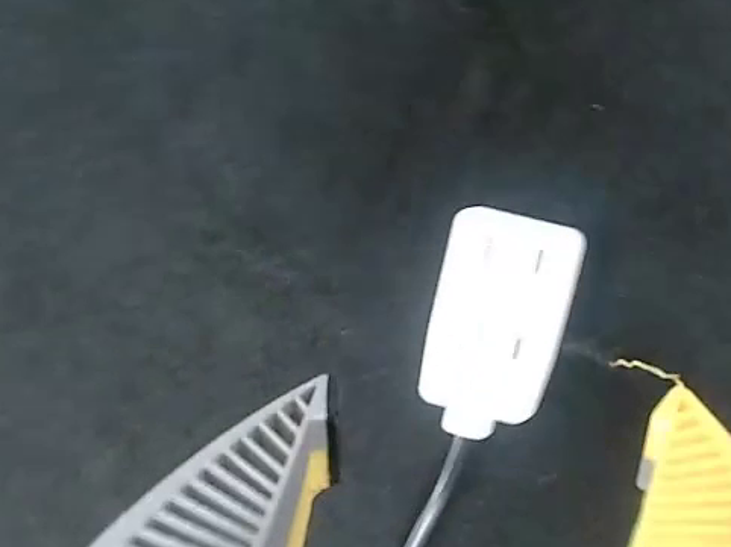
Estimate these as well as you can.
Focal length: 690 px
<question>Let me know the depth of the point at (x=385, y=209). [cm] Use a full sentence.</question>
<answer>The camera sees the point at (x=385, y=209) at a depth of 19.3 centimeters.</answer>
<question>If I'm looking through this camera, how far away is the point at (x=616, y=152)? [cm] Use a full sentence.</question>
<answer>The distance from the camera to the point at (x=616, y=152) is 18.8 centimeters.</answer>
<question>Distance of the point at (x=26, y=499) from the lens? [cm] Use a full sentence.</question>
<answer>From the viewpoint of this photo, the point at (x=26, y=499) is 20.4 centimeters away.</answer>
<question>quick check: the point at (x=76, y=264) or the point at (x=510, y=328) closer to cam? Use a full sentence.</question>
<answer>Between the point at (x=76, y=264) and the point at (x=510, y=328), the lens is nearest to the point at (x=510, y=328).</answer>
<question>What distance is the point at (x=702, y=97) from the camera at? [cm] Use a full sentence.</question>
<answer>The range from the camera to the point at (x=702, y=97) is 18.6 centimeters.</answer>
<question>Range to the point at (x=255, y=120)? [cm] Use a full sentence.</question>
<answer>The point at (x=255, y=120) has a depth from the camera of 19.6 centimeters.</answer>
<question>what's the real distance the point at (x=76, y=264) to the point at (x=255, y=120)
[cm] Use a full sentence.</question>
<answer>The straight-line distance between the point at (x=76, y=264) and the point at (x=255, y=120) is 6.7 centimeters.</answer>
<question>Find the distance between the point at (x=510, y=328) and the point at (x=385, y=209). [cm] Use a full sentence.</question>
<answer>A string stretched from the point at (x=510, y=328) to the point at (x=385, y=209) would measure 5.1 centimeters.</answer>
